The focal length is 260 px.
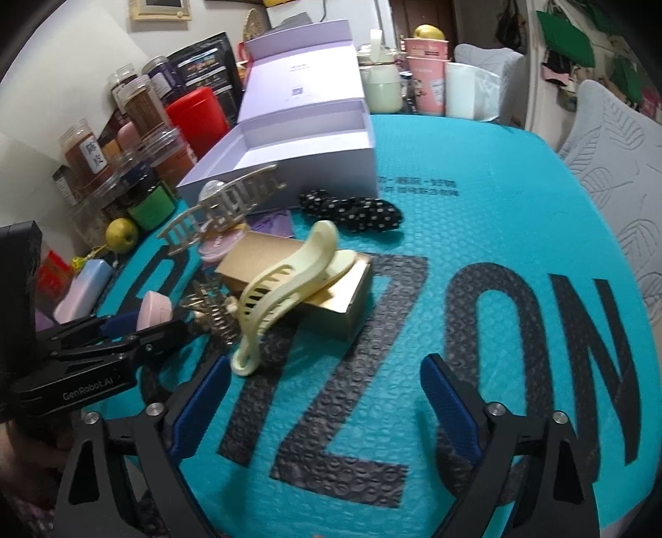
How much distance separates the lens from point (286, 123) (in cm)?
36.9

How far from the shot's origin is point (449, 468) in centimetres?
9.7

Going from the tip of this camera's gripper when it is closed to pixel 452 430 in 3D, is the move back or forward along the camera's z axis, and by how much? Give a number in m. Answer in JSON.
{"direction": "back", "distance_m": 0.056}

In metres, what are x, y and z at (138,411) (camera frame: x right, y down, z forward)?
(-0.149, 0.103, 0.143)

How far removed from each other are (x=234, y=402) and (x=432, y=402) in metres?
0.12

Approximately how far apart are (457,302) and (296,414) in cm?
12.8

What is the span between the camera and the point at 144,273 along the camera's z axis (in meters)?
0.25

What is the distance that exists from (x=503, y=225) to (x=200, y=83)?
22.24 inches

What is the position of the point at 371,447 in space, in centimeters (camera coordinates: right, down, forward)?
(2.4, 8.9, 11.5)

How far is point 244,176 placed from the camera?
0.21 meters

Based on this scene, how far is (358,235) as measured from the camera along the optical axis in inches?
8.48

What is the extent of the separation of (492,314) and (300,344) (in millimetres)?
134

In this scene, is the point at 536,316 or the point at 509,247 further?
the point at 509,247

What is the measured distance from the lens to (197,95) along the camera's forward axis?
298 mm

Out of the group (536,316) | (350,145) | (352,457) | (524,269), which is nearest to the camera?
(352,457)

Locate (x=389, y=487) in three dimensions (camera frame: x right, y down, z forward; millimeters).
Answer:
(33, 106, 97)

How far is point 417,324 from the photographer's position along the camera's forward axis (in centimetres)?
15.7

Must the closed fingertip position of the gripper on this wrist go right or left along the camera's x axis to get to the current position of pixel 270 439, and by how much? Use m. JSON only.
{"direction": "left", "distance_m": 0.033}

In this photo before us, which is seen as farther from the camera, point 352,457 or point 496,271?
point 496,271

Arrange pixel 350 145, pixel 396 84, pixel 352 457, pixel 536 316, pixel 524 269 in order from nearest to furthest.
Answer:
pixel 352 457 → pixel 536 316 → pixel 524 269 → pixel 350 145 → pixel 396 84

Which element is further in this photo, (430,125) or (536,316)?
(430,125)

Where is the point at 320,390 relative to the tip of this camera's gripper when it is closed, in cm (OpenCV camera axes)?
(-0.5, 2.8, 1.3)

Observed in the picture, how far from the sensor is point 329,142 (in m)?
0.35

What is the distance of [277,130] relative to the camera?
0.38m

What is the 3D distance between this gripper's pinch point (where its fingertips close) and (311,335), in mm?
39

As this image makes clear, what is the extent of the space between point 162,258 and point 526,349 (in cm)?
36.2

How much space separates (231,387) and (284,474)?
0.07 m
